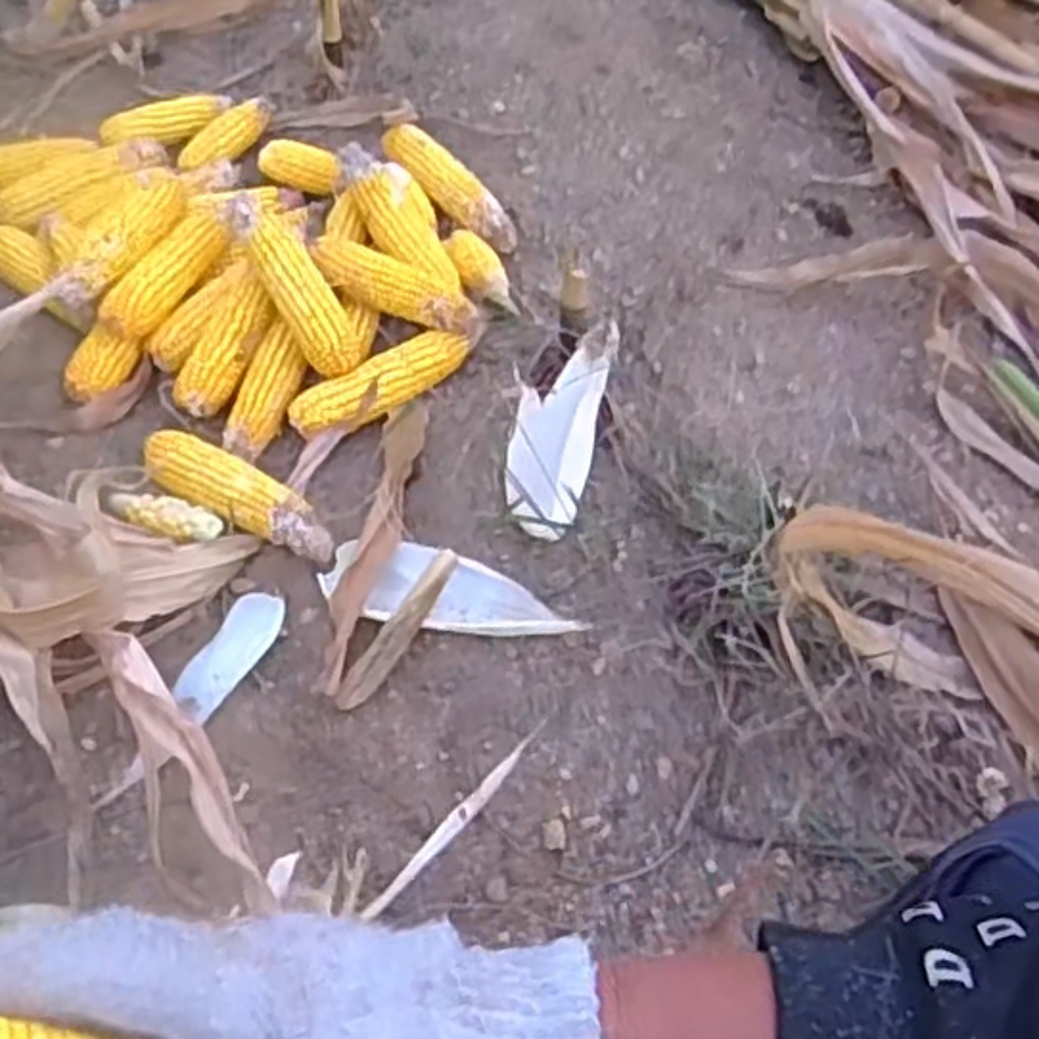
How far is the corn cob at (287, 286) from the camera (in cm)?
99.2
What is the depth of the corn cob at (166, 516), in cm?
93.9
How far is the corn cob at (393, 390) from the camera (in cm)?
99.9
